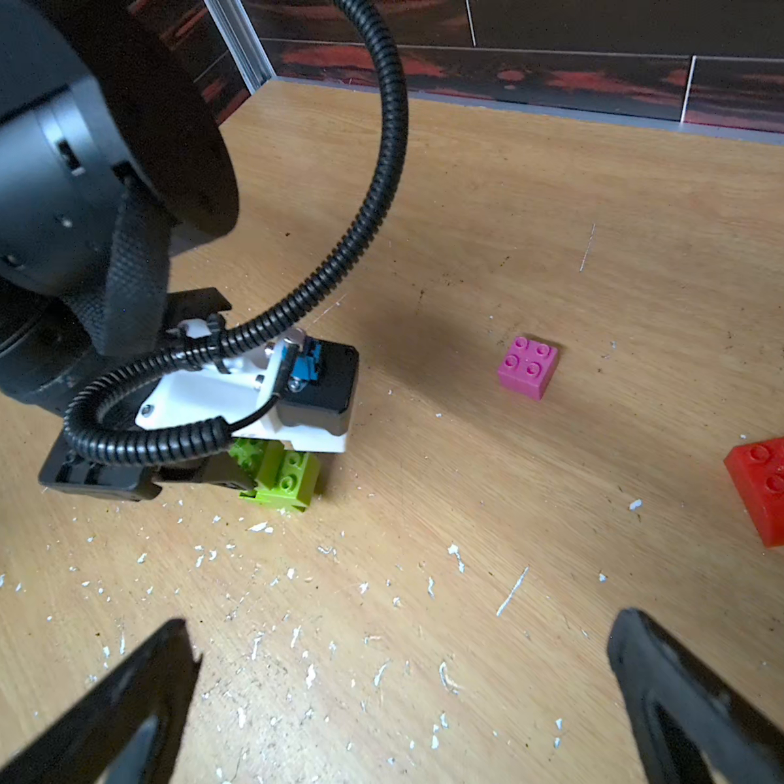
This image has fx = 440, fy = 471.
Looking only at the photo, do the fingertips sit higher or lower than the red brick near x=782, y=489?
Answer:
lower
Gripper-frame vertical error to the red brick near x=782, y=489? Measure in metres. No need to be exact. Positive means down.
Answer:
0.05
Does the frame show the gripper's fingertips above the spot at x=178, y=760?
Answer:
yes
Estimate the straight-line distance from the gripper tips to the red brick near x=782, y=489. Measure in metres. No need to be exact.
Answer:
0.23
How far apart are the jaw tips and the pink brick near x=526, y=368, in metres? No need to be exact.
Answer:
0.23
